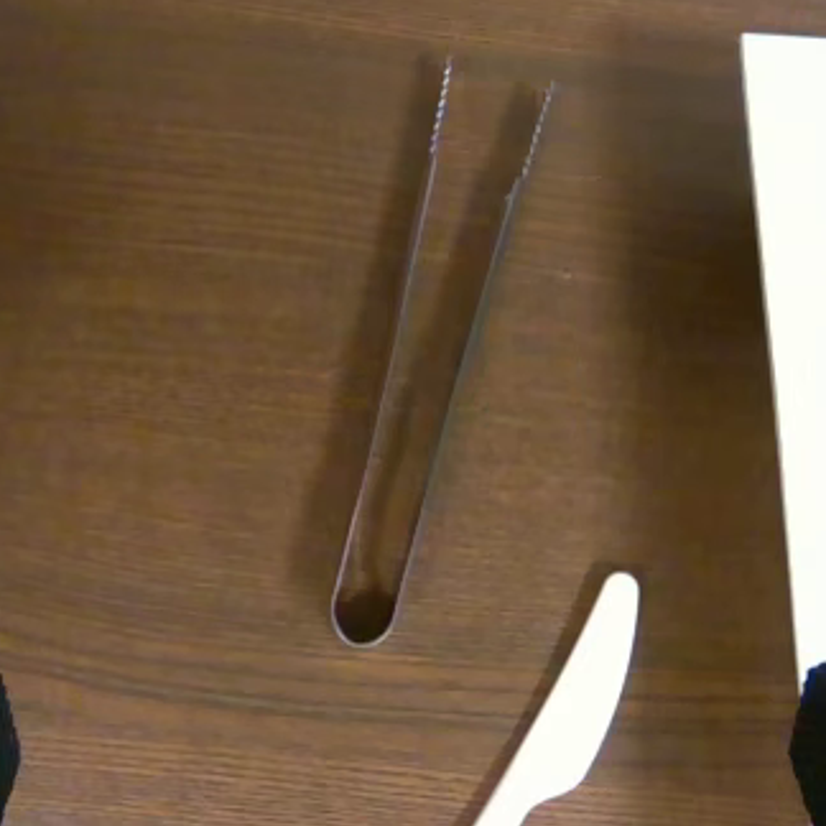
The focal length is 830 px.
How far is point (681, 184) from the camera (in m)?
0.33
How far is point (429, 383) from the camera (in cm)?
30.7
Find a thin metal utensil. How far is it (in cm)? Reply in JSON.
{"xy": [376, 630], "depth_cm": 28.4}
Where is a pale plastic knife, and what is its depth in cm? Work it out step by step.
Pixel: (557, 750)
Endpoints: (533, 724), (593, 758)
Span in pixels = √((593 - 533)² + (758 - 724)²) = 69 px
Physical span ≈ 2.3 cm
Depth = focal length × physical span / span in pixels = 830 × 2.3 / 69 = 27.7 cm
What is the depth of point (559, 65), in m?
0.35
